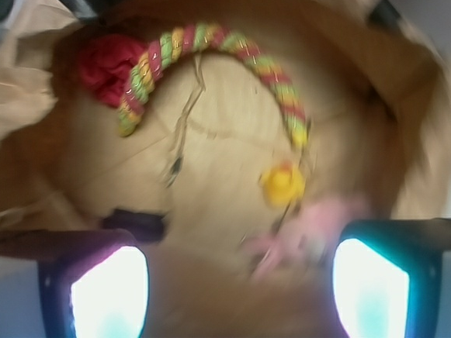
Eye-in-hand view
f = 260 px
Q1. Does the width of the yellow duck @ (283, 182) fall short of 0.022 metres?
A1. nope

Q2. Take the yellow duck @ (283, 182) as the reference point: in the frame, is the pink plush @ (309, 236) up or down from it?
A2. down

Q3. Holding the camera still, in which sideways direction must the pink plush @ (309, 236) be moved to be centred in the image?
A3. left

